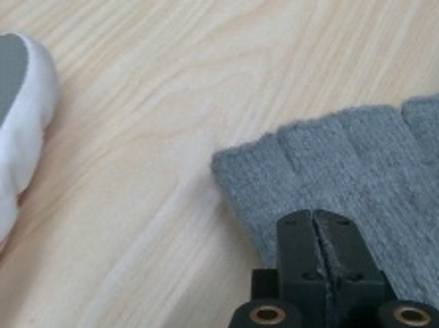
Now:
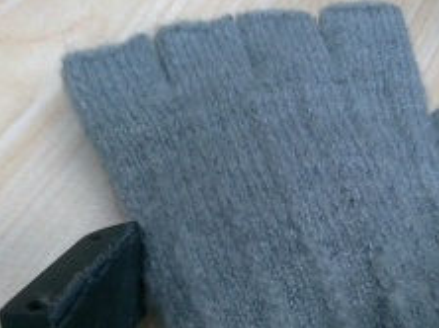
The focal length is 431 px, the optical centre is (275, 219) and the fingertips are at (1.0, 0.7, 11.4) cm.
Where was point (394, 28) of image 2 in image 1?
out of view
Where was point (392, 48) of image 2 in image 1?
out of view
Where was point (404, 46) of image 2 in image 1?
out of view
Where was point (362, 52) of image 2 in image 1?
out of view
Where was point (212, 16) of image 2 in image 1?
[319, 115]
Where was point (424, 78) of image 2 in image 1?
out of view
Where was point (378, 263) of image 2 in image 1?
out of view
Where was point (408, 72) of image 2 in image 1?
out of view
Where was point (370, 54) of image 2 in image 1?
out of view
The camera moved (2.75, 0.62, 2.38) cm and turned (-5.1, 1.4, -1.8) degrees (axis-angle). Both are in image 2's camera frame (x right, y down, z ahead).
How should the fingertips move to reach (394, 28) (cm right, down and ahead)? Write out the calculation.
In image 1: out of view, so can't triangulate
Depth ≈ 11.1 cm
Right of the camera = (x − centre x) × depth / focal length = (394 − 275) × 11.1 / 431 = 3.1 cm
Down from the camera = (y − centre y) × depth / focal length = (28 − 219) × 11.1 / 431 = -4.9 cm
From the fingertips = (right, down, depth) − fingertips = (3.1, -4.9, 11.1) − (1.0, 0.7, 11.4) = (2.1, -5.6, -0.3) cm
Would the fingertips close on that exact spot? no
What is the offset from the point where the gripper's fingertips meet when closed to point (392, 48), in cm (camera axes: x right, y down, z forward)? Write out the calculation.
In image 1: out of view, so can't triangulate
Depth ≈ 10.8 cm
Right of the camera = (x − centre x) × depth / focal length = (392 − 275) × 10.8 / 431 = 2.9 cm
Down from the camera = (y − centre y) × depth / focal length = (48 − 219) × 10.8 / 431 = -4.3 cm
From the fingertips = (right, down, depth) − fingertips = (2.9, -4.3, 10.8) − (1.0, 0.7, 11.4) = (1.9, -5.0, -0.6) cm
Would the fingertips close on that exact spot? no
